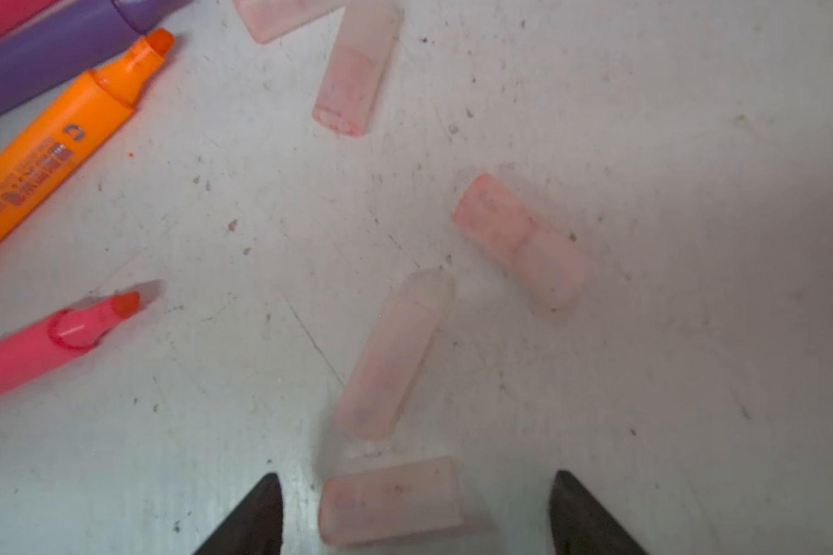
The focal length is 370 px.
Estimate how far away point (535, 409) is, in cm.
10.0
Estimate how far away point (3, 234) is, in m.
0.128
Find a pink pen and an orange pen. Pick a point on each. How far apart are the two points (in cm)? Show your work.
Pink pen: pixel (51, 343), depth ≈ 11.1 cm
Orange pen: pixel (91, 109), depth ≈ 11.8 cm
Difference across the image ≈ 6.9 cm
Depth difference = 11.8 - 11.1 = 0.7 cm
Total distance = √(difference across the image² + depth difference²) = √(6.9² + 0.7²) = 6.9 cm
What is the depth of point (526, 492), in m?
0.099
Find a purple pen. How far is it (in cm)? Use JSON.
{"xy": [95, 28], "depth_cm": 12.1}
